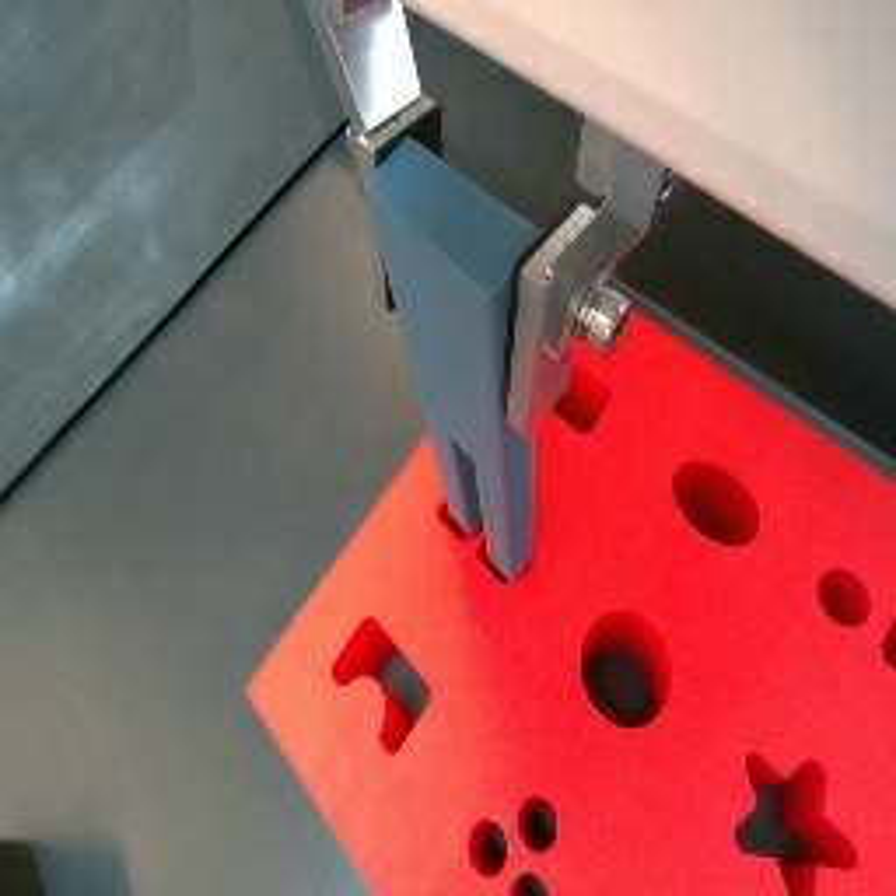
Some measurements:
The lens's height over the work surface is 28.1 cm.
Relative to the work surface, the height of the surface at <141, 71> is 7.8 cm.
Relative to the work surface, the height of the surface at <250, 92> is 4.2 cm.
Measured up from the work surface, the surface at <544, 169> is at 0.0 cm.
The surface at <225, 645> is 0.0 cm above the work surface.
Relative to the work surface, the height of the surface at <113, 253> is 3.6 cm.
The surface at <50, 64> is 10.2 cm above the work surface.
